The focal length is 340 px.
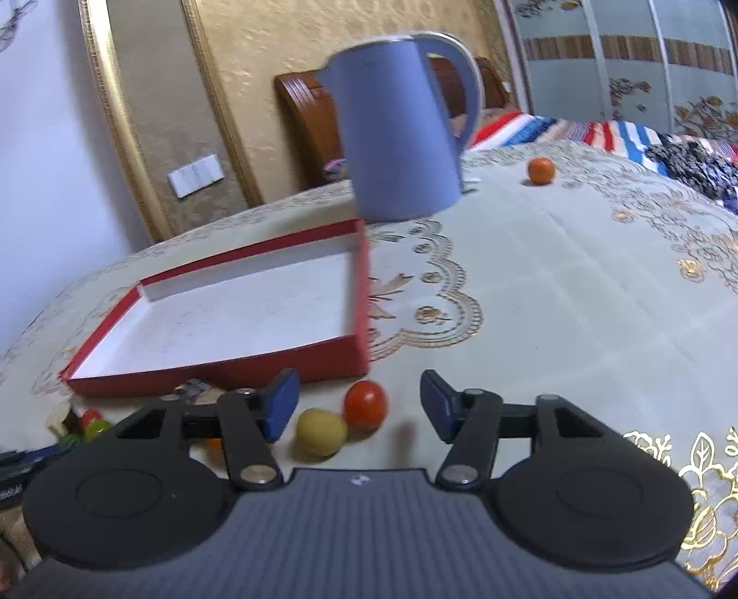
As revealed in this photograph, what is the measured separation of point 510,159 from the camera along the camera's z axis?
0.56 meters

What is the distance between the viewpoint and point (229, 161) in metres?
1.07

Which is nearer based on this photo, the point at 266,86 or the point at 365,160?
the point at 365,160

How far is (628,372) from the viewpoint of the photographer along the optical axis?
0.15 metres

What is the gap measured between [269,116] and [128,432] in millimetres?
1344

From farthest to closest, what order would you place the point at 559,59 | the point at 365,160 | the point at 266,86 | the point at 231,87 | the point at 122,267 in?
the point at 559,59 > the point at 266,86 > the point at 231,87 > the point at 122,267 > the point at 365,160

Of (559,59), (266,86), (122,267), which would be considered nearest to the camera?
(122,267)

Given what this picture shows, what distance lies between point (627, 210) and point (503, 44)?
2.85 metres

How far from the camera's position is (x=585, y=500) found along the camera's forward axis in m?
0.04

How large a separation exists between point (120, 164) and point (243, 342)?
944mm

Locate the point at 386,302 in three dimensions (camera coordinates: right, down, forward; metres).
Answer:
(0.023, 0.009, 0.282)

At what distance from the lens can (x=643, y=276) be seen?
0.693 ft

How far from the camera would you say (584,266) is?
0.25 m

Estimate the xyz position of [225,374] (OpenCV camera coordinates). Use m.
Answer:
(-0.090, 0.056, 0.216)

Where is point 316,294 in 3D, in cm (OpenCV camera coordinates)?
(-4.0, 0.2, 31.9)

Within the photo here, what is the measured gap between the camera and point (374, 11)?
1355mm

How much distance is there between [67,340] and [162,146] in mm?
743

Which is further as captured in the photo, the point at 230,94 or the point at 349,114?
the point at 230,94

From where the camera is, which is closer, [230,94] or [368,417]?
[368,417]

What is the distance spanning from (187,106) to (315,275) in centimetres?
98.0

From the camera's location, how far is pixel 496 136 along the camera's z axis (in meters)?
1.37

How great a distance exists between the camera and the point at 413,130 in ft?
1.24

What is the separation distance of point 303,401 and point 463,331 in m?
0.12
